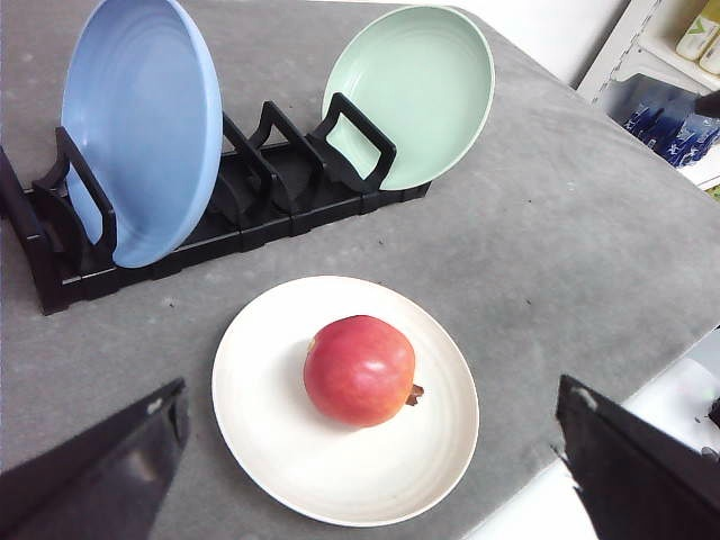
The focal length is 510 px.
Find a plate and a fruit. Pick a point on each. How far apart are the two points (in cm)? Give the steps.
Plate: at (260, 451), depth ≈ 34.9 cm
Fruit: at (358, 369), depth ≈ 34.3 cm
Offset in the image plane ≈ 8.8 cm
Depth offset = 34.9 - 34.3 = 0.6 cm
Total distance = √(offset in the image plane² + depth offset²) = √(8.8² + 0.6²) = 8.8 cm
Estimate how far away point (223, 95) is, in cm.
62.8
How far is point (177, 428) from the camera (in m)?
0.112
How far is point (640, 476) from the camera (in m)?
0.089
